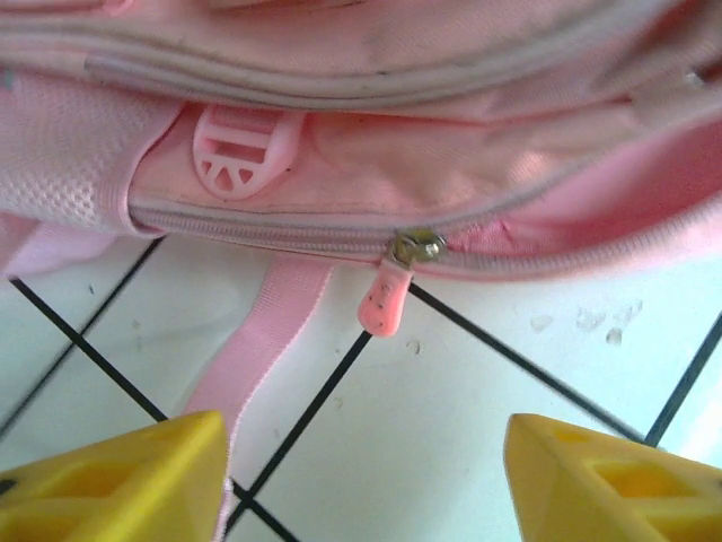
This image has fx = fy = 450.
### Quick one: is the pink buckle located at (x=243, y=153) under 47 mm wide?
A. Yes
B. No
A.

### what is distance of the tiled table located at (x=508, y=394) to the camera
A. 107 mm
B. 159 mm
C. 234 mm
D. 346 mm
B.

### I want to know how far the pink strap located at (x=265, y=339) is from the tiled table located at (x=508, y=394).
A. 93 mm
B. 58 mm
A.

### What's the range from the camera to the student bag located at (x=372, y=68)?
A. 62 mm
B. 119 mm
C. 228 mm
B.

